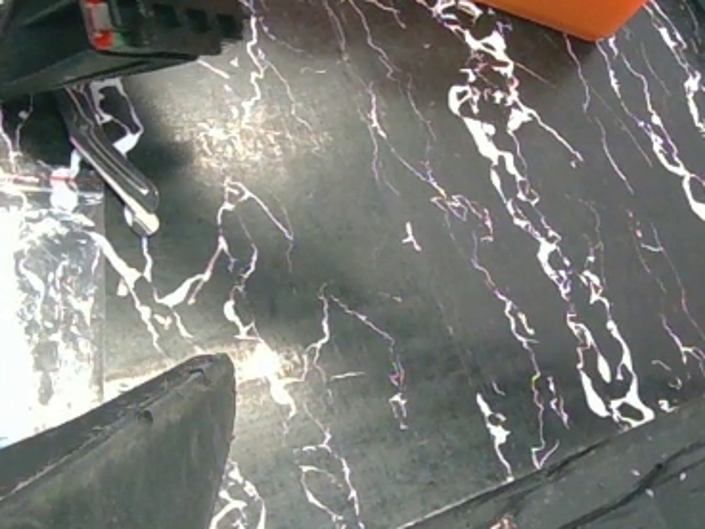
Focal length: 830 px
[request] whats closer to the camera point 334,18 or point 443,367
[reply] point 443,367
[request] Tell me the distance from the camera to point 500,100. Report lengths in inches. Number only.
[reply] 19.0
[request] which is deeper point 52,305 or point 481,257
[reply] point 481,257
[request] What's the straight distance from point 500,100 over to point 443,367 in inches? Number only.
[reply] 6.8
[request] Looking at this photo, what's the depth of point 366,386 in inches? Number only.
[reply] 15.2
[request] What's the camera's distance to point 347,309 in inches? Number only.
[reply] 15.7
[request] From point 366,386, how far is point 347,309 in inches? Number only.
[reply] 1.5
